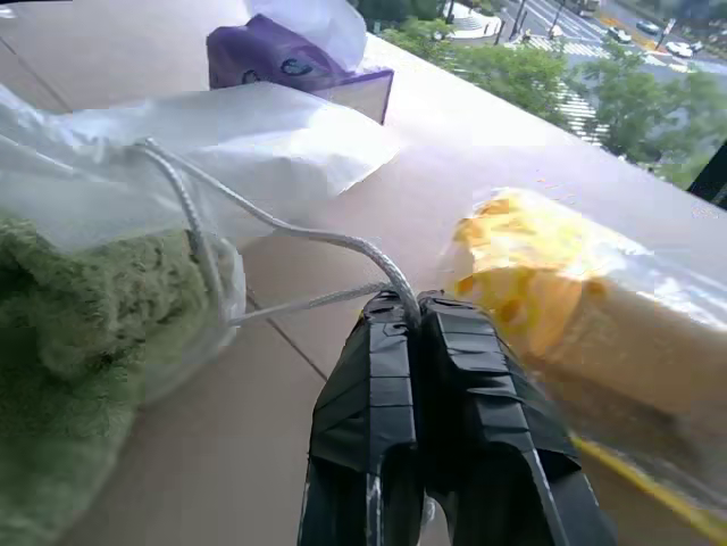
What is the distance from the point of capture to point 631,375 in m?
0.201

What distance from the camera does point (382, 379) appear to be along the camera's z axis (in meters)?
0.063

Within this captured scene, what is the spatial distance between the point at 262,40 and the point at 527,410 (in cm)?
30.5

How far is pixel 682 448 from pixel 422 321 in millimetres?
192

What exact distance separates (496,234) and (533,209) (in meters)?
0.035

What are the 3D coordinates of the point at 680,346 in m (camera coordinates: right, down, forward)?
(0.140, 0.032, 0.190)

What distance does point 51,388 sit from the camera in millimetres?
137

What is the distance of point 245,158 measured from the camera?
0.642 ft

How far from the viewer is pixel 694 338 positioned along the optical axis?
187 mm

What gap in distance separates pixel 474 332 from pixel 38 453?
13.6 cm

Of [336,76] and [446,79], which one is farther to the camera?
[446,79]

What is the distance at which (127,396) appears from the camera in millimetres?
145

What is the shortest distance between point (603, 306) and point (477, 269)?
56mm

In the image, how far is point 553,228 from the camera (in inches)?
8.94

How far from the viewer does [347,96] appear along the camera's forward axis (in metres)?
0.327

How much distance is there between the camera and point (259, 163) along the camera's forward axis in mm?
198

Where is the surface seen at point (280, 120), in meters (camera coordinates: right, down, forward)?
(-0.041, -0.083, 0.244)

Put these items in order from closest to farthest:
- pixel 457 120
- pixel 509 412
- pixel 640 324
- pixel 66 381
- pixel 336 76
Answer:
pixel 509 412
pixel 66 381
pixel 640 324
pixel 336 76
pixel 457 120

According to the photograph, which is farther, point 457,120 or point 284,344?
point 457,120

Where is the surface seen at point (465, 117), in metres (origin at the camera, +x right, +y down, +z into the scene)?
(0.112, -0.156, 0.452)

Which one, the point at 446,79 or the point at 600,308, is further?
the point at 446,79

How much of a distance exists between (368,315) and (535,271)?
141mm

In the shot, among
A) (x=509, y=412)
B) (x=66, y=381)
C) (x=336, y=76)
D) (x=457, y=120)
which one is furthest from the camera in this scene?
(x=457, y=120)
